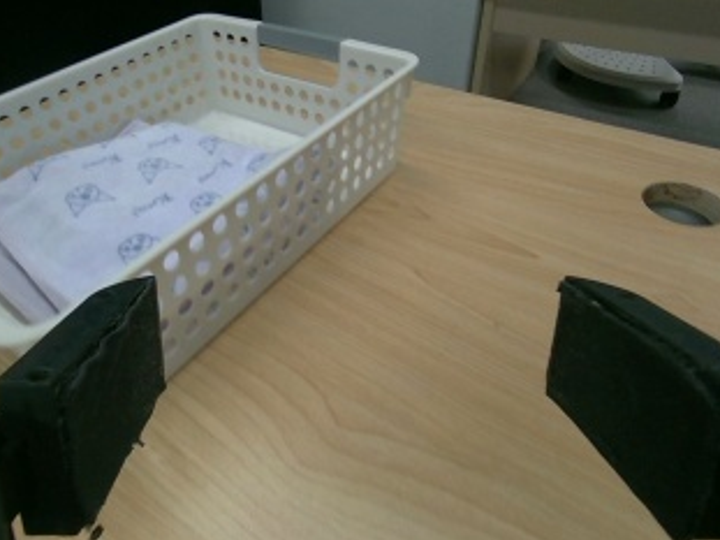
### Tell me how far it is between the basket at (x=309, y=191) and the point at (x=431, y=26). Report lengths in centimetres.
127.8

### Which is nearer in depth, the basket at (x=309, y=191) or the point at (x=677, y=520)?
point at (x=677, y=520)

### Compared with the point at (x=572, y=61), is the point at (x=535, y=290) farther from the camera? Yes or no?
No

